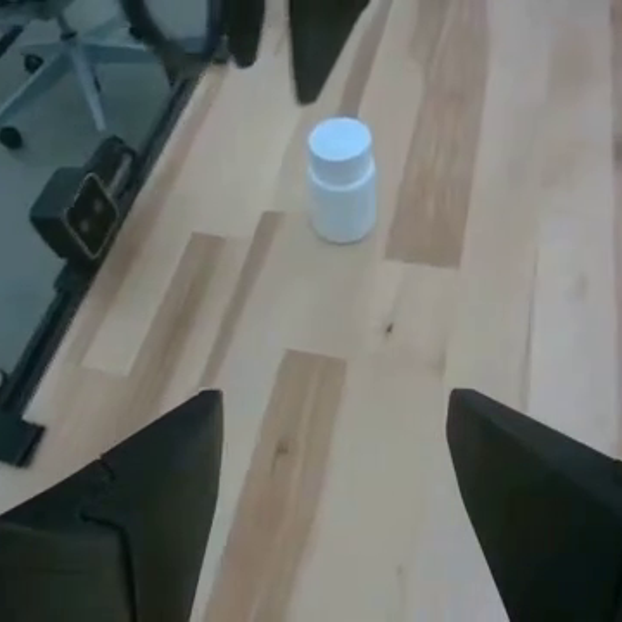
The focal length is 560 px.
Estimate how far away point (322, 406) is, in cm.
30.6
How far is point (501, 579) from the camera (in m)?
0.085
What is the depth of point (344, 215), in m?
0.340
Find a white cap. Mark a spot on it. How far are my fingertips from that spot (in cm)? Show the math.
Where the fingertips would meet: pixel (339, 410), depth ≈ 10.9 cm
White cap: pixel (341, 140), depth ≈ 31.3 cm
Forward = object depth − fingertip depth = 31.3 − 10.9 = 20.4 cm
Right of the fingertips ≈ 2.1 cm
Down from the fingertips ≈ -11.5 cm
Distance = √(forward² + right² + down²) = √(20.4² + 2.1² + (-11.5)²) = 23.5 cm
